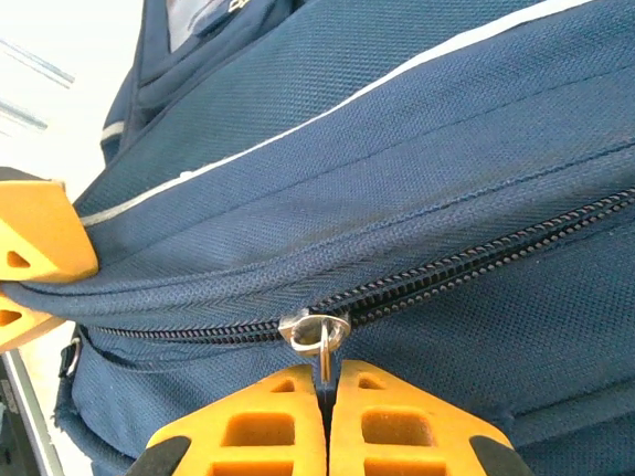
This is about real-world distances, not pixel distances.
The estimated distance from the spot at (393,242) to the spot at (52,315) is 9.9cm.
The estimated depth of the spot at (101,297) from the camera is 11.0cm.
Seen from the camera, the spot at (362,173) lies further off than the spot at (393,242) by about 2.1cm.
In this image, the depth of the spot at (235,388) is roughly 10.8cm.
From the spot at (19,71) to the spot at (362,173) it is 62.0cm.
